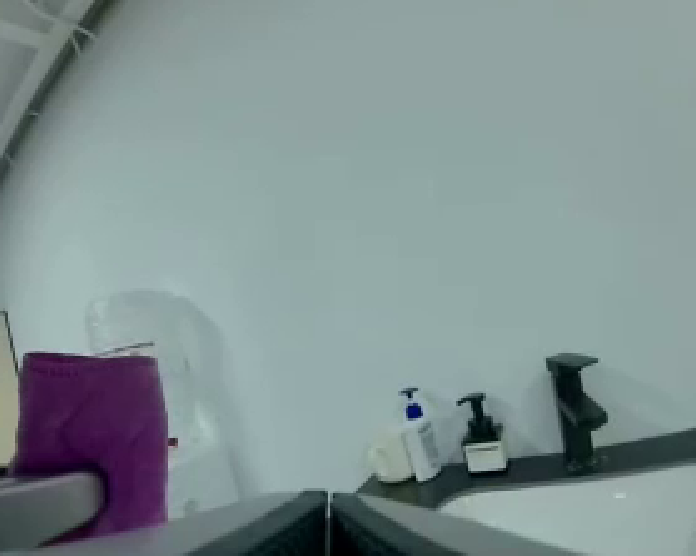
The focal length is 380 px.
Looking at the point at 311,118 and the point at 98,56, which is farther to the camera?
the point at 98,56

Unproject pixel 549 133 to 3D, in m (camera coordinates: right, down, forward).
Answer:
(0.361, -0.260, 0.625)

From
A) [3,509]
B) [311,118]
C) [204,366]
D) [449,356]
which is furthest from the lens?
[204,366]

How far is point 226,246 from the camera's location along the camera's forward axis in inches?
38.39

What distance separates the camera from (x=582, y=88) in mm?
593

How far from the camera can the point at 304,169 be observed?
2.823 feet

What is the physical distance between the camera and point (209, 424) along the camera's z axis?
1.026 meters

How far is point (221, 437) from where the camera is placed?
3.294 ft

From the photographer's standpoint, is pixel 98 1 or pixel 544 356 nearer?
pixel 544 356

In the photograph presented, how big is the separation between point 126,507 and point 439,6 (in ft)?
3.059

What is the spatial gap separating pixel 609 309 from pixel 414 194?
414mm

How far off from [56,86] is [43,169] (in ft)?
1.488

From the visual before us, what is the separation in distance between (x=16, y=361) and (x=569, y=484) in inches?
116.08

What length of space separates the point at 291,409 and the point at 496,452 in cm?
48.8

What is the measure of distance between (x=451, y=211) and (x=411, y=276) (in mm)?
147

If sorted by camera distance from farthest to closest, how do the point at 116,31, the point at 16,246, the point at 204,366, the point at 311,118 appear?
the point at 16,246 > the point at 116,31 > the point at 204,366 > the point at 311,118

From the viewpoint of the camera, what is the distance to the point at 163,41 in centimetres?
112.7

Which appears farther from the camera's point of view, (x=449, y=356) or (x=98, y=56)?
(x=98, y=56)

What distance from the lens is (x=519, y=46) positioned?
0.640 metres

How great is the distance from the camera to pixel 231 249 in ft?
3.175

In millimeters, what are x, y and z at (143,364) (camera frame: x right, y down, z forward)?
(-92, 38, 154)

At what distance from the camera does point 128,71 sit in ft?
4.027

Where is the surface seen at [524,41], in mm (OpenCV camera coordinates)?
(338, -452, 635)
